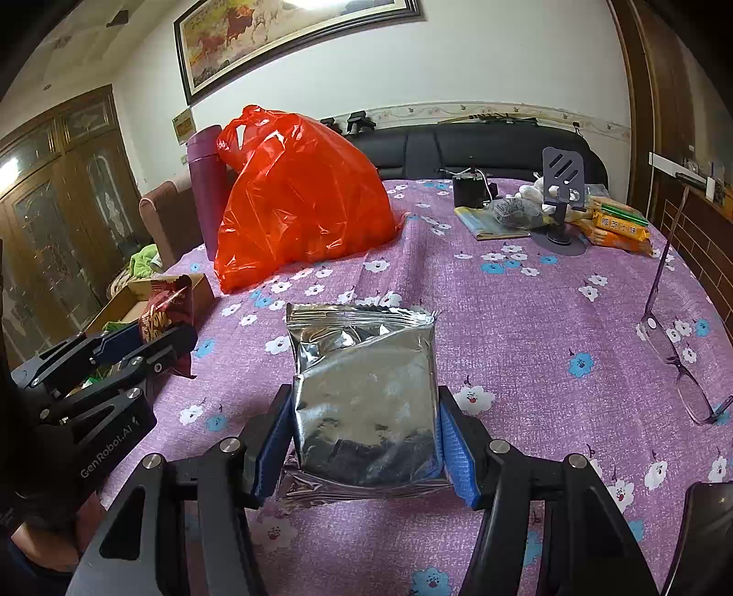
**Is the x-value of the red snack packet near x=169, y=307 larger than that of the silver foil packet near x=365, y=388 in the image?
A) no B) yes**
A

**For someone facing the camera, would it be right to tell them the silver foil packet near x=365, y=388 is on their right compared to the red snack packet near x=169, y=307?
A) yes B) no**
B

